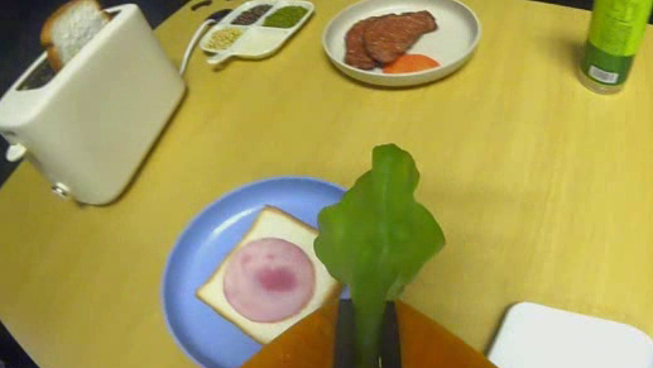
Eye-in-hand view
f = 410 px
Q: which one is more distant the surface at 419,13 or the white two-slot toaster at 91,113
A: surface at 419,13
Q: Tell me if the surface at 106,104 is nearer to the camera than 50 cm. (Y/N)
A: Y.
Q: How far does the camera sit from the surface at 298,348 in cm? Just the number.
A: 12
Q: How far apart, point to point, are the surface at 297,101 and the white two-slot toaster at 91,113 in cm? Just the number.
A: 25
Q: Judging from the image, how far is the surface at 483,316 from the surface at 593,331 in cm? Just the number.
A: 9
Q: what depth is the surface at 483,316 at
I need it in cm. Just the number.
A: 30
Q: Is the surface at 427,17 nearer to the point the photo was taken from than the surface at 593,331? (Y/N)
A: N.
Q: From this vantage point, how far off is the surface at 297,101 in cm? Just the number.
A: 49
